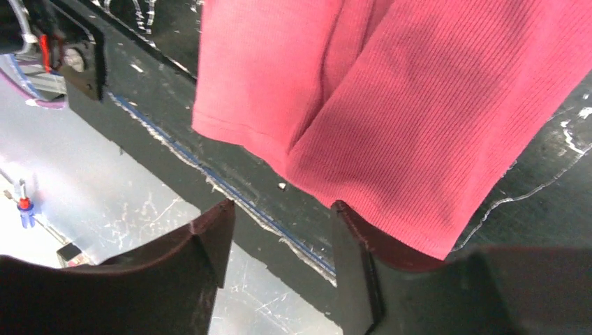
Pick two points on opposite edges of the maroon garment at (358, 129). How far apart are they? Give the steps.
Physical size ~ 18.6 cm
Edge pixels: (195, 129), (538, 129)
Size in the image = 538 - 195 = 343 px
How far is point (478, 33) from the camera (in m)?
0.11
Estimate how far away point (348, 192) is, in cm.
16.1
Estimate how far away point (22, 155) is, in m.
0.47
